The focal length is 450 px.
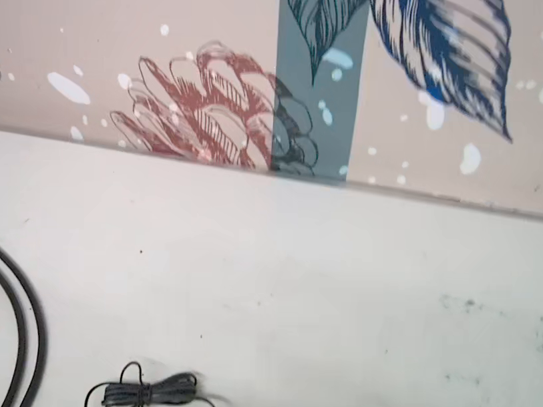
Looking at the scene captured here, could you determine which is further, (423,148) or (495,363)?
(423,148)

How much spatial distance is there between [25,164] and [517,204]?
21.57 inches

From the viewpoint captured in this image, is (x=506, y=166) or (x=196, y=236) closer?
(x=196, y=236)

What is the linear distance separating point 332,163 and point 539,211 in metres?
0.202

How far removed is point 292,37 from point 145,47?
6.70 inches

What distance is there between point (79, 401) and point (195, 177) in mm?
271

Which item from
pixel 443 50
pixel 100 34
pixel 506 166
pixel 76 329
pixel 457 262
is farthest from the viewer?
pixel 100 34

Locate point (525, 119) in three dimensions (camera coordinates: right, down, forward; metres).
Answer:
(0.223, -0.067, 0.471)

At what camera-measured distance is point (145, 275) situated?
388 millimetres

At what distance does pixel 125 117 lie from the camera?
57.8 cm

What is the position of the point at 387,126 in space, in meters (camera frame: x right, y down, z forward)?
(0.112, -0.071, 0.503)

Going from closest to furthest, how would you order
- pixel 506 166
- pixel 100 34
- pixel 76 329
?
pixel 76 329
pixel 506 166
pixel 100 34

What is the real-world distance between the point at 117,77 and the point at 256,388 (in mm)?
407

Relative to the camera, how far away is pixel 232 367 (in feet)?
1.051

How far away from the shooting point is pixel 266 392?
30.6cm

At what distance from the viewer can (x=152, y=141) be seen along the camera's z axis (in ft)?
1.916

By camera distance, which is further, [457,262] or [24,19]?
[24,19]

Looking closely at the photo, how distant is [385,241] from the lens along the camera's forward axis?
17.01 inches

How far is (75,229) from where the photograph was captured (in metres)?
0.432

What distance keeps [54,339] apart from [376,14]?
39.3cm

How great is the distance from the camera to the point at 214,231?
43.6 cm

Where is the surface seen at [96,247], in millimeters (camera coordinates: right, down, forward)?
(-170, 40, 412)

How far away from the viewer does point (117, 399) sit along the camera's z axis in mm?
274
